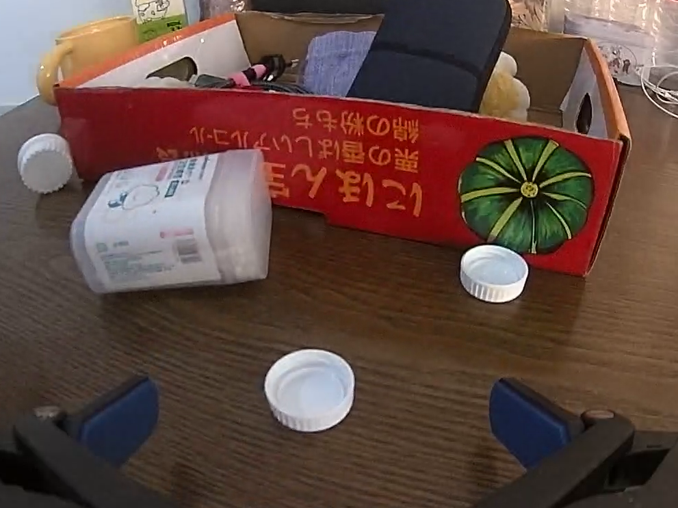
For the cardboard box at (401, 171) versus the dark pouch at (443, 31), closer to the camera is the cardboard box.
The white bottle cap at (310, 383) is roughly 30 mm across.
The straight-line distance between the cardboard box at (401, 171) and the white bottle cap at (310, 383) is 104 mm.
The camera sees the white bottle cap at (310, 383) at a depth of 173 mm.
